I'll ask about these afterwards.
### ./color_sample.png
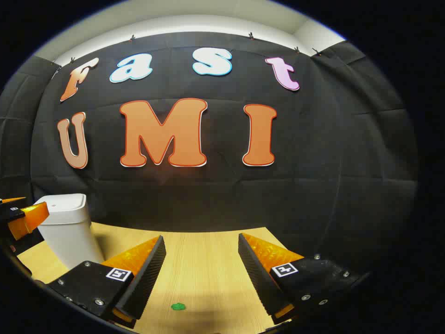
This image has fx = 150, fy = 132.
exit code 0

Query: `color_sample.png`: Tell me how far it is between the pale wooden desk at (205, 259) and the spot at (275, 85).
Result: Somewhere around 106.3 centimetres.
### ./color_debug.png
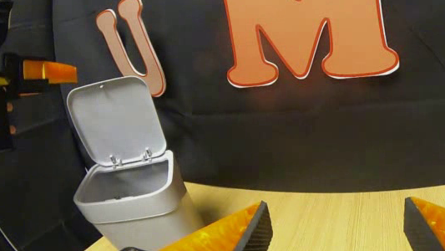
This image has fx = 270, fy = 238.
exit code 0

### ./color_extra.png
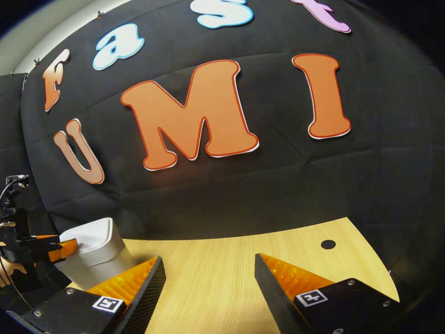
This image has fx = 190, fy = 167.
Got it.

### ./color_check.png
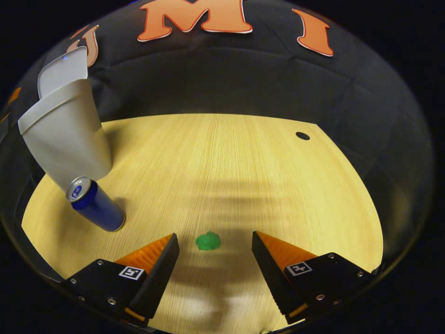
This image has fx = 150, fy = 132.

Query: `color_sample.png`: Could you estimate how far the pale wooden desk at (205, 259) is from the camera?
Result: 52.0 centimetres from the camera.
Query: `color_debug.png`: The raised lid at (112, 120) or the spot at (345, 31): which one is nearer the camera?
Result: It's the spot at (345, 31).
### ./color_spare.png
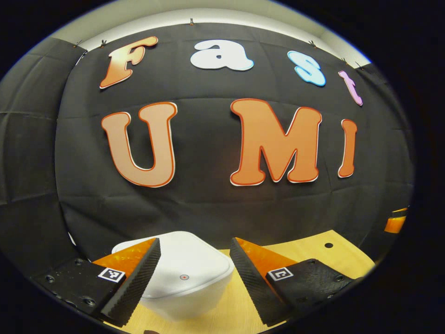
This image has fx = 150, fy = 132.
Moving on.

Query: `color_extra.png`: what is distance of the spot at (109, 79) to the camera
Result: Roughly 46.1 centimetres.
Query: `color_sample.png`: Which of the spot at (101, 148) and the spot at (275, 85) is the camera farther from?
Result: The spot at (275, 85) is the more distant one.
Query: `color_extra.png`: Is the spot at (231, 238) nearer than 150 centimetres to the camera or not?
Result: Yes
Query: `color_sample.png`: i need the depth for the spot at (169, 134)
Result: Somewhere near 61.9 centimetres.
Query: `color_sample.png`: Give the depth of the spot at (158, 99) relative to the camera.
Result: Roughly 56.9 centimetres.
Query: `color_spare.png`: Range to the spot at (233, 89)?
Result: 43.5 centimetres or so.
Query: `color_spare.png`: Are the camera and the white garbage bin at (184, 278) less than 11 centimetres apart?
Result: No
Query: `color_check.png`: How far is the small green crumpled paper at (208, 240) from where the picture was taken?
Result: It's about 19.4 centimetres away.
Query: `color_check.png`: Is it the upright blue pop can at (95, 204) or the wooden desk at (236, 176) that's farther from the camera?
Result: The wooden desk is the farther one.
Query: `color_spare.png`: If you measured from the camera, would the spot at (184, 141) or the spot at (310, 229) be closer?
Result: The spot at (184, 141), I think.
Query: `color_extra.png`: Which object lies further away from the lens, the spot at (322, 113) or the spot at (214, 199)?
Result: The more distant is the spot at (214, 199).
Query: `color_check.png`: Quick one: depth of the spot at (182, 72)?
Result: It's roughly 39.8 centimetres from the lens.
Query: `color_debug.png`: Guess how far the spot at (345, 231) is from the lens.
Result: 58.0 centimetres.
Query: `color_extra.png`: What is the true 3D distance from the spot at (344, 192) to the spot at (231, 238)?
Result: I'd say 48.6 centimetres.
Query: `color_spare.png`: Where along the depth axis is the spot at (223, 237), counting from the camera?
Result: About 57.8 centimetres.
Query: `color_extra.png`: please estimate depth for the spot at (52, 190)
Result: 60.5 centimetres.
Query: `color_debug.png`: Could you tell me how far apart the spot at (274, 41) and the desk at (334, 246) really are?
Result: Around 54.8 centimetres.
